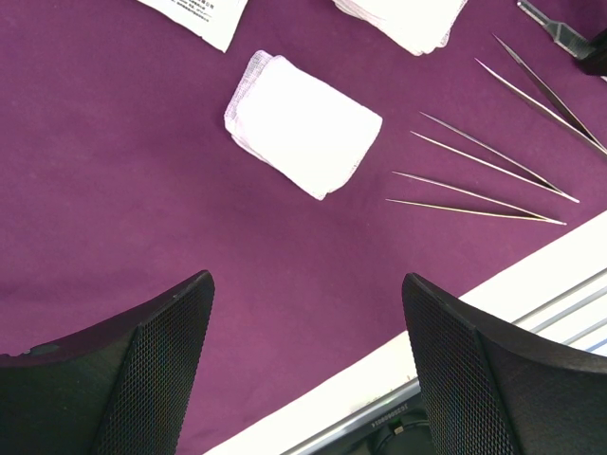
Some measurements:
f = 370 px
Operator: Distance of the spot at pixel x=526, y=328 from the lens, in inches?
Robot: 11.5in
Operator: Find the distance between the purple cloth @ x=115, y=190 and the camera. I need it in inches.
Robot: 8.5in
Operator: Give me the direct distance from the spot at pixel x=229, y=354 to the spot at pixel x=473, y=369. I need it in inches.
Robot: 8.4in
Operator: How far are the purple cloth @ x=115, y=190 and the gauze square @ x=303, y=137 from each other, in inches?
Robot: 4.5in
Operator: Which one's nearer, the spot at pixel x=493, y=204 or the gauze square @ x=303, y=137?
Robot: The gauze square @ x=303, y=137
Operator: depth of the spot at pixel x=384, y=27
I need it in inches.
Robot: 7.8in
